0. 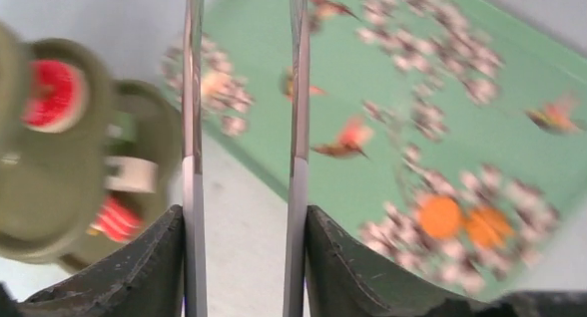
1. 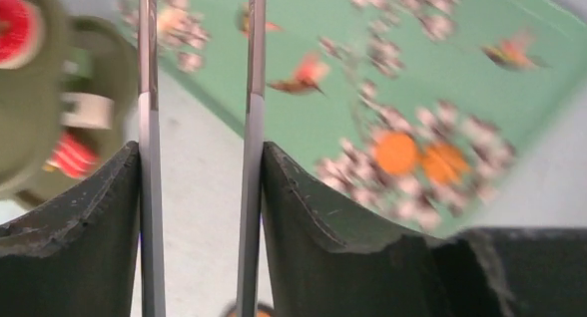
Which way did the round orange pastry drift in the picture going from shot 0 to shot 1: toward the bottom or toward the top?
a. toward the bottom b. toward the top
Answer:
b
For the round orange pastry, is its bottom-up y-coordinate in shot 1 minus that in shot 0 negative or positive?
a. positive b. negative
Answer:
a
